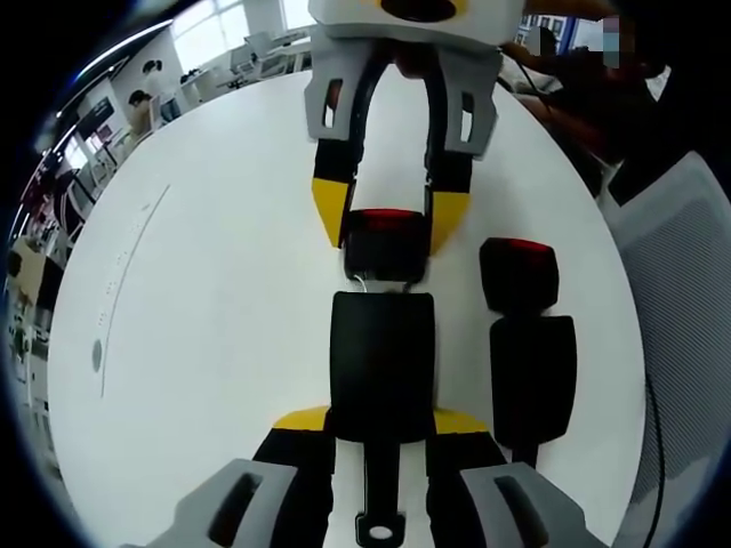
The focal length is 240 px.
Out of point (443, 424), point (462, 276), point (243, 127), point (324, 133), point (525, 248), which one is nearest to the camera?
point (443, 424)

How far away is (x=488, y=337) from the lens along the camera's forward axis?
0.140m

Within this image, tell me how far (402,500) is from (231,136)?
17.63 inches

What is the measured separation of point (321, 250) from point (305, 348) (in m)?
0.069

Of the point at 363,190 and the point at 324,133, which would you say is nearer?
the point at 324,133

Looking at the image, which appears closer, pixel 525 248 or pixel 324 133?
pixel 324 133

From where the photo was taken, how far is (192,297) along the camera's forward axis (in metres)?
0.154

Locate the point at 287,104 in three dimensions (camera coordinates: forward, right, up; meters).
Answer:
(0.282, -0.146, 0.305)

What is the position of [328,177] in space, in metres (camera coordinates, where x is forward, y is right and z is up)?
(0.124, -0.028, 0.065)

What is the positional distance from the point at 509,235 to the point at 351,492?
0.696ft

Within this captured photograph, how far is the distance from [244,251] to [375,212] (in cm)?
10.6

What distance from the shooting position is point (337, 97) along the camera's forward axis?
9.4 centimetres

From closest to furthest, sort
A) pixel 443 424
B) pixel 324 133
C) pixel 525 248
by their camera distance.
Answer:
1. pixel 443 424
2. pixel 324 133
3. pixel 525 248

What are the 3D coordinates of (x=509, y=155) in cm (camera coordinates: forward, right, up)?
(21.5, 15.2, 15.8)

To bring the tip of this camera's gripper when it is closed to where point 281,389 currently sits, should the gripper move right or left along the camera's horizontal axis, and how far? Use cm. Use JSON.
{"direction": "left", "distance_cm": 6.1}

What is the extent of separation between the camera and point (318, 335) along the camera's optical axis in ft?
0.467

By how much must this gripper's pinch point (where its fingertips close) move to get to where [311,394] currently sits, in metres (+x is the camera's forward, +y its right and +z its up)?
(0.013, -0.042, 0.000)

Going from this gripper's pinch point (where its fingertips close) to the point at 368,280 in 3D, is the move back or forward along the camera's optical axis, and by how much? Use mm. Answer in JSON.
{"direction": "forward", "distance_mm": 34}

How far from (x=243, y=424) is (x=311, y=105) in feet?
0.623

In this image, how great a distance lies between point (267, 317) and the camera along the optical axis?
147mm

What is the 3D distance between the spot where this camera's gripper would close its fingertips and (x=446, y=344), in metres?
0.052

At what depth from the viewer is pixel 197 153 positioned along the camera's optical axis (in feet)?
0.812

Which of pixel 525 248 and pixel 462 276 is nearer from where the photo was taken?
pixel 525 248

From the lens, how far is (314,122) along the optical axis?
10.3 centimetres

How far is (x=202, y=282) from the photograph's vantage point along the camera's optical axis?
159 mm

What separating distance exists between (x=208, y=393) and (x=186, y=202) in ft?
0.706

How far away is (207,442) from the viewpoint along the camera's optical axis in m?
0.112
